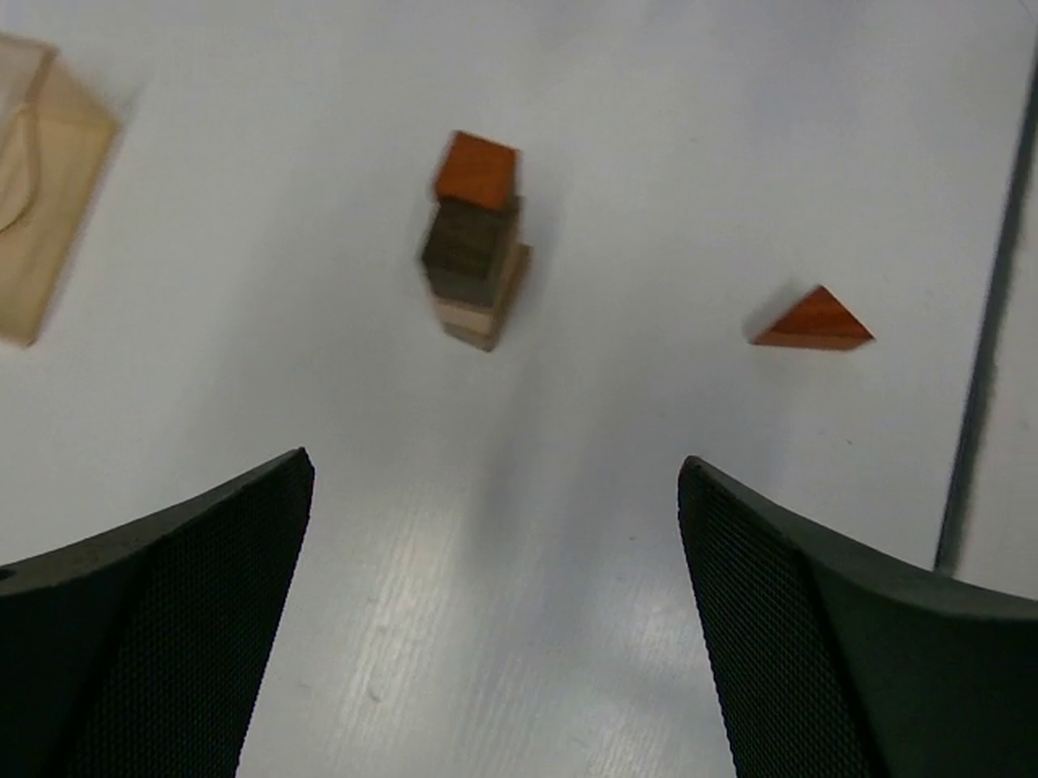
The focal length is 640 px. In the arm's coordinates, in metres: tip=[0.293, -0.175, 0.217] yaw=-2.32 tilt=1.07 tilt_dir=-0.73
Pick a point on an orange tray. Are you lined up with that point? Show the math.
Orange tray: at (41, 195)
Spot straight below the gripper: (522, 496)
Error right in the image ≈ -0.279 m
Error up in the image ≈ 0.169 m
Image right, in the arm's axes = (cos(yaw), sin(yaw)) = (cos(-2.32), sin(-2.32)) = (-0.681, -0.732)
Image up, in the arm's axes = (-sin(yaw), cos(yaw)) = (0.732, -0.681)
Move = error right · image right + error up · image up = -0.279 · (-0.681, -0.732) + 0.169 · (0.732, -0.681) = (0.314, 0.089) m
Target = tip + move = (0.293, -0.175) + (0.314, 0.089) = (0.607, -0.086) m
Length of the move = √(0.314² + 0.089²) = 0.326 m
Lined up (within 0.02 m)? 0.326 ≥ 0.02, so no
